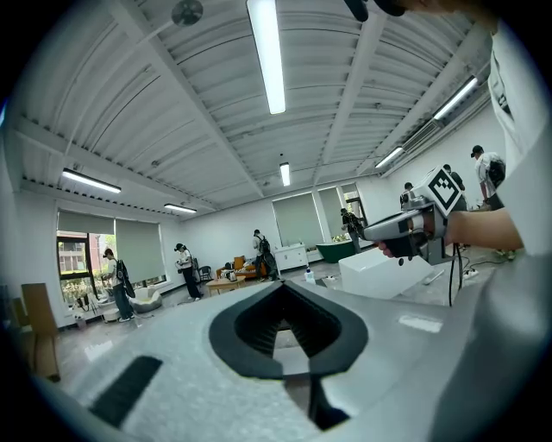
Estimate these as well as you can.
Q1. distance from camera to the spot at [268, 188]? (Unit: m) Leave out the unit.
A1. 4.49

Q2. the depth at the spot at [315, 118]? (Unit: m) Leave out the unit.
A2. 1.81

Q3. Can you see whether the spot at [221, 205] or the spot at [322, 163] is farther from the camera?
A3. spot at [221, 205]

Q4. Estimate how far from the lens the spot at [209, 268] is. (Unit: m) Leave out the unit.
A4. 4.36

Q5. Please tell me the depth of the spot at [239, 256] as seen from the camera. (Unit: m) Leave out the unit.
A5. 4.58

Q6. I'd like the distance from the camera to the spot at [161, 258]. (Unit: m) Leave out the unit.
A6. 3.59

